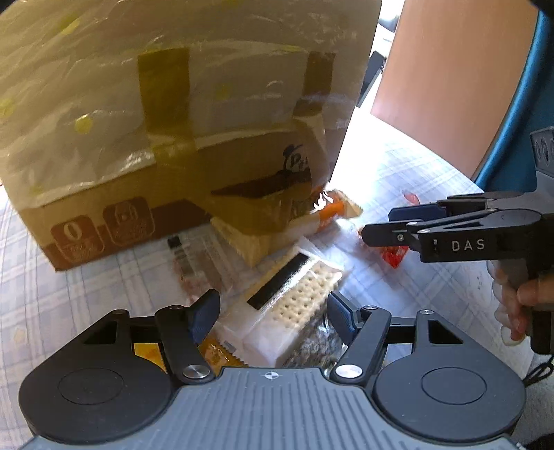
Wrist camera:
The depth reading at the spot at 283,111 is 17 centimeters.
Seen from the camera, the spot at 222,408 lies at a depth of 5 centimeters.
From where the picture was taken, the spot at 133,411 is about 4 centimeters away.
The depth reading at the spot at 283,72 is 15 centimeters.
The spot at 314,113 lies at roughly 19 centimeters from the camera.
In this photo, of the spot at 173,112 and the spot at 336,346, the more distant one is the spot at 336,346.
